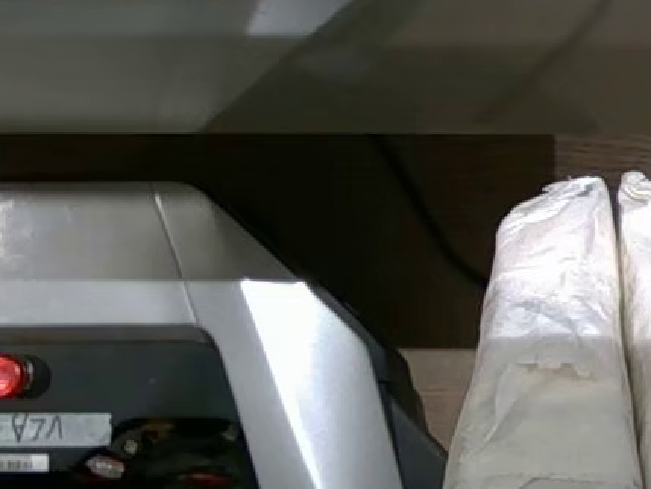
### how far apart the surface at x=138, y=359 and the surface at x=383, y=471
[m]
0.163 metres

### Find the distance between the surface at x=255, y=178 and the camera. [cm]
87.3 centimetres

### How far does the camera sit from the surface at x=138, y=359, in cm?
63.0 centimetres

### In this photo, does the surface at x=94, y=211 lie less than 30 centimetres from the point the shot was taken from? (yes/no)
no

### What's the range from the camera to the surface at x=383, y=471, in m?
0.603 metres

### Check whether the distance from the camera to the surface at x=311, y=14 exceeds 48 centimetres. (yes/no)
no

